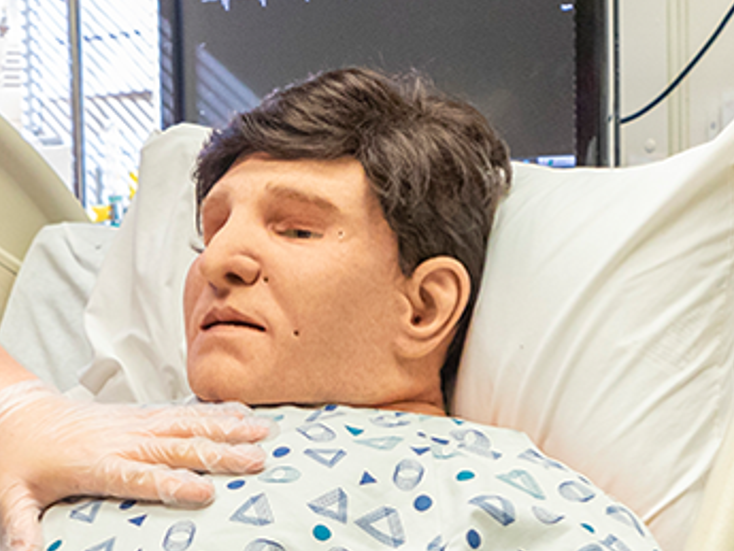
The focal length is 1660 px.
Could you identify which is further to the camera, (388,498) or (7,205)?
(7,205)

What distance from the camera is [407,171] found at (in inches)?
58.1

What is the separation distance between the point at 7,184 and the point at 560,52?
681 mm

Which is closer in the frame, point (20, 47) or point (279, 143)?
point (279, 143)

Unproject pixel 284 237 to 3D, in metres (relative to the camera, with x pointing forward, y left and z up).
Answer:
(1.47, 0.07, 0.03)

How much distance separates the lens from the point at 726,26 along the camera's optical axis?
90.5 inches

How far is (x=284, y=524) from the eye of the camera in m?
1.20

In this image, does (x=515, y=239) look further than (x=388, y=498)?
Yes

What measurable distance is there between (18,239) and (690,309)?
806 mm

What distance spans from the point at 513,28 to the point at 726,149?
606mm

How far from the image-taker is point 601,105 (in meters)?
2.08

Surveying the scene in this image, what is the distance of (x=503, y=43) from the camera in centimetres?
211

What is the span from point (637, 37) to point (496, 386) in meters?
0.98

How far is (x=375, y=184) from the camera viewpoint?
147 centimetres

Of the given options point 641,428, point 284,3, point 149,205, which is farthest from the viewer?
point 284,3

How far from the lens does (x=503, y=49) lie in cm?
211

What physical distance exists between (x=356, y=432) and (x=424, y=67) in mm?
916

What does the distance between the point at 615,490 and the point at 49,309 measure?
670mm

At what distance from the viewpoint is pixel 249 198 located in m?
1.47

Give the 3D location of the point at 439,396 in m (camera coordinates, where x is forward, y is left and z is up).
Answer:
(1.55, -0.06, -0.11)

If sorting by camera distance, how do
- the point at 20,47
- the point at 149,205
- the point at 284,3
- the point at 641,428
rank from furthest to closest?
the point at 20,47, the point at 284,3, the point at 149,205, the point at 641,428

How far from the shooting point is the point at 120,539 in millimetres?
1210

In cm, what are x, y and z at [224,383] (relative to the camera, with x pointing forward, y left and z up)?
(146, 13, -10)
